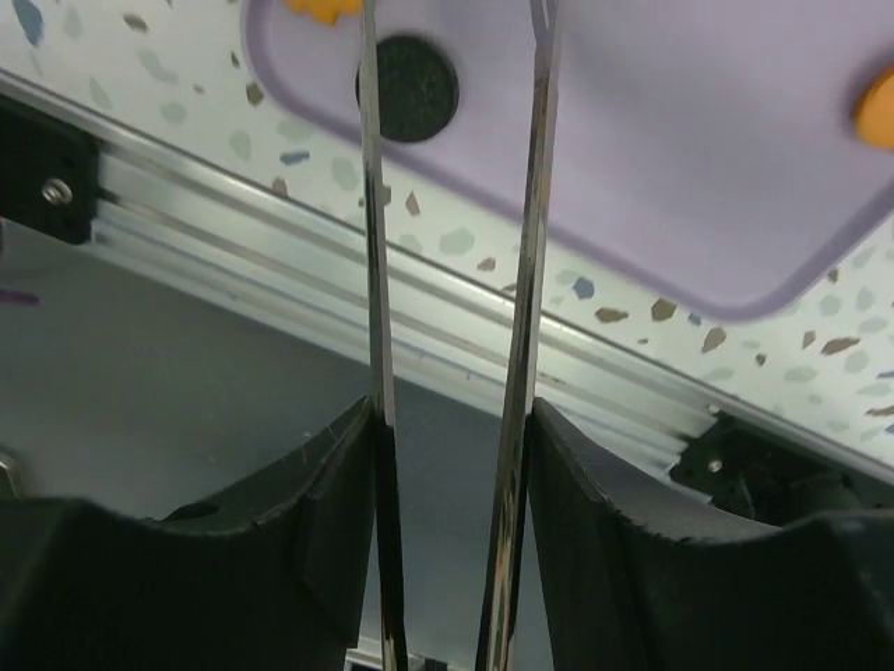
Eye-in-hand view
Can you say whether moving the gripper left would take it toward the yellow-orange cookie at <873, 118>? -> no
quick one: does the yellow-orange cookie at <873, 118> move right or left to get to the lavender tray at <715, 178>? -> left
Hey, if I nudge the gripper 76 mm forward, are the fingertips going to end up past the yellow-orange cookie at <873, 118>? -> no
